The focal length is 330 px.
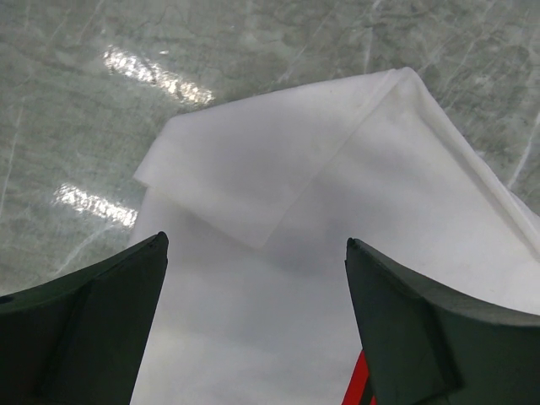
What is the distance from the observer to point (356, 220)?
207mm

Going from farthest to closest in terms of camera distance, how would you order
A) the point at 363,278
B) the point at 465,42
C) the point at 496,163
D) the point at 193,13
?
the point at 496,163, the point at 465,42, the point at 193,13, the point at 363,278

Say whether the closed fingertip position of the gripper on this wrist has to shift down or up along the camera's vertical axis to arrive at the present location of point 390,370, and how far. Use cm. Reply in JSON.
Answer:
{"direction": "down", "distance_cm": 3.1}

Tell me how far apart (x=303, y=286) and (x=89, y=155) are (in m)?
0.15

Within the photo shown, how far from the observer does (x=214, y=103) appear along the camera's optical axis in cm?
17.8

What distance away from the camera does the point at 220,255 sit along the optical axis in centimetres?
19.9

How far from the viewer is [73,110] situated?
0.17 metres

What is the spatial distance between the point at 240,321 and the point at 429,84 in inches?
7.30

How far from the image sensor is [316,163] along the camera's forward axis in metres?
0.19

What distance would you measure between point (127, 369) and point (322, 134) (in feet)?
0.48

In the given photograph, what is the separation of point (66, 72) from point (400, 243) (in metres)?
0.21

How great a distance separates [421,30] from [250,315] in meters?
0.20

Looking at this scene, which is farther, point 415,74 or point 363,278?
point 415,74

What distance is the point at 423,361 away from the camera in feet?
0.25

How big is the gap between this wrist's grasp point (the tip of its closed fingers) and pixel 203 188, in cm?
5.6

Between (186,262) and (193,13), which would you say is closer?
(193,13)

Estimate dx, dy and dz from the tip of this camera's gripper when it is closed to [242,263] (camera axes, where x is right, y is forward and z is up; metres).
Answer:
(-0.010, 0.053, -0.018)

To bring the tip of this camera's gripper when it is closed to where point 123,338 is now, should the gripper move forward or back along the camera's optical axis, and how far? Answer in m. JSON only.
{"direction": "back", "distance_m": 0.043}

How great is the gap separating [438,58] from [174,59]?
14.9 cm

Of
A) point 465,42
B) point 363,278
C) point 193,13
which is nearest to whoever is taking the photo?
point 363,278

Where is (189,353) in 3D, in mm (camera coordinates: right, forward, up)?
(-51, 212, -96)

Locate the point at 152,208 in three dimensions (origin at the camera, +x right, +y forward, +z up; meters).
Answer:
(-0.066, 0.186, -0.002)

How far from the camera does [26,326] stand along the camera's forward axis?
6.4cm

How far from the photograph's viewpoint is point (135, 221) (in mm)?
187

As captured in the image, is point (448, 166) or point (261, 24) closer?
point (261, 24)

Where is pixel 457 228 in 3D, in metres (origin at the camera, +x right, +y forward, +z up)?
(0.126, 0.219, -0.016)

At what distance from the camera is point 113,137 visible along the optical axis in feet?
0.57
